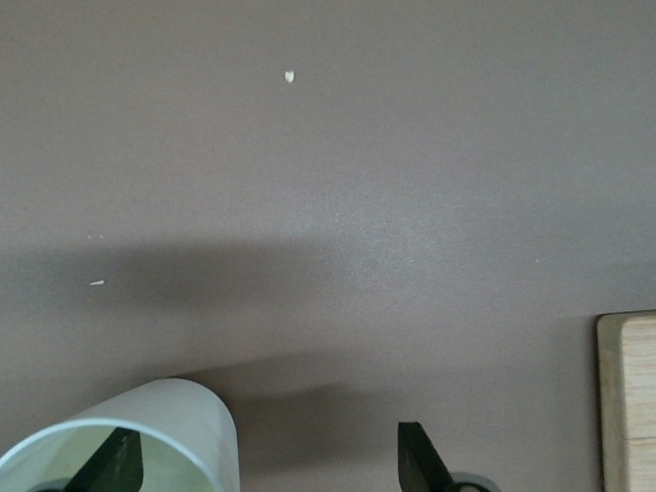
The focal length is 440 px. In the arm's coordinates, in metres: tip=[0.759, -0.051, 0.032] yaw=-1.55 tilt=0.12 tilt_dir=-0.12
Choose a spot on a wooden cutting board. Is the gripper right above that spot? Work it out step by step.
Wooden cutting board: pixel (627, 335)
Where the gripper would land: (272, 404)
Error right in the image ≈ 0.155 m
Error up in the image ≈ 0.031 m
Image right, in the arm's axes = (cos(yaw), sin(yaw)) = (cos(-1.55), sin(-1.55)) = (0.021, -1.000)
Image up, in the arm's axes = (-sin(yaw), cos(yaw)) = (1.000, 0.021)
Move = error right * image right + error up * image up = 0.155 * (0.021, -1.000) + 0.031 * (1.000, 0.021) = (0.034, -0.154) m
Goal = tip + move = (0.759, -0.051) + (0.034, -0.154) = (0.793, -0.205) m
Distance to move = sqrt(0.034^2 + (-0.154)^2) = 0.158 m
Lined up (within 0.02 m)? 0.158 >= 0.02, so no
